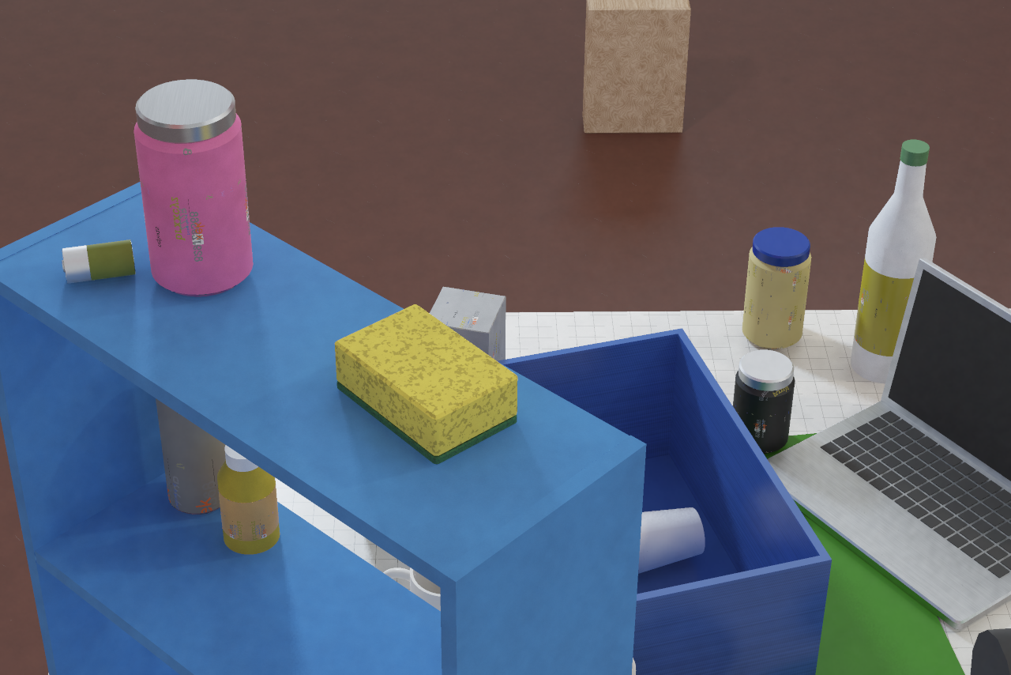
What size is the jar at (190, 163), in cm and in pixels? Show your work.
Real size ~ 15.5 cm
Opposite edges: (183, 80), (202, 296)
Size in the image = sqrt((202 - 183)**2 + (296 - 80)**2) = 217 px
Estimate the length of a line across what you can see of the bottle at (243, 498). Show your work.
Real size ~ 4.6 cm
Opposite edges: (220, 501), (276, 496)
Size in the image = sqrt((276 - 220)**2 + (501 - 496)**2) = 56 px
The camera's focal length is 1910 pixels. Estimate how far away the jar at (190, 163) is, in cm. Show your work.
Distance from the camera = focal length * real size / size in the image = 1910 * 15.5 / 217 = 136.4 cm
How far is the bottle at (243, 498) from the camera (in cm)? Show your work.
Distance from the camera = focal length * real size / size in the image = 1910 * 4.6 / 56 = 156.9 cm
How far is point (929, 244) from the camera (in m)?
2.159
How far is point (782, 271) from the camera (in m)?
2.242
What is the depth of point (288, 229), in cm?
390.8
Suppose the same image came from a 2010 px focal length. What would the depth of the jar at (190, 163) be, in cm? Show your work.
Distance from the camera = focal length * real size / size in the image = 2010 * 15.5 / 217 = 143.6 cm
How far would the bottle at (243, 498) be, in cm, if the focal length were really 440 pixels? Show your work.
Distance from the camera = focal length * real size / size in the image = 440 * 4.6 / 56 = 36.1 cm
